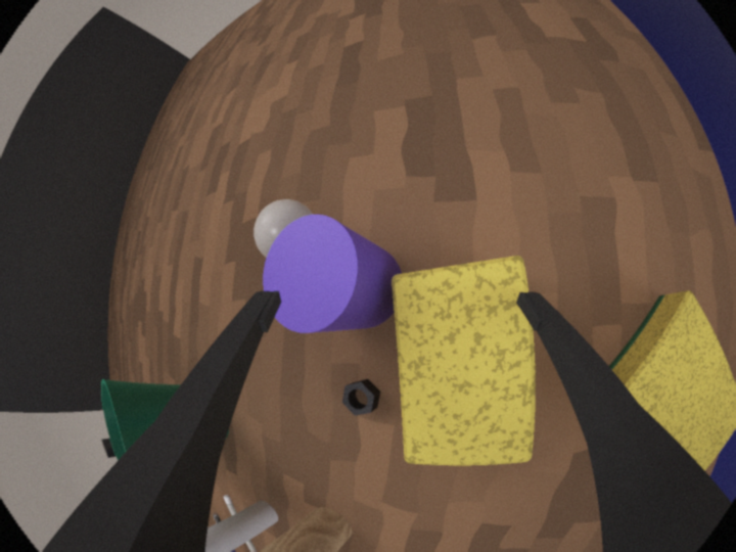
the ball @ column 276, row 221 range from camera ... 147 mm
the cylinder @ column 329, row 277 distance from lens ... 106 mm
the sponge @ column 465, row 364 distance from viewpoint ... 97 mm
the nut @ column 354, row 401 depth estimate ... 150 mm
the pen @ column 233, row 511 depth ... 187 mm
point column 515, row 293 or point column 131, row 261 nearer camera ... Point column 515, row 293
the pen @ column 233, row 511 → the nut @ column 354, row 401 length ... 237 mm
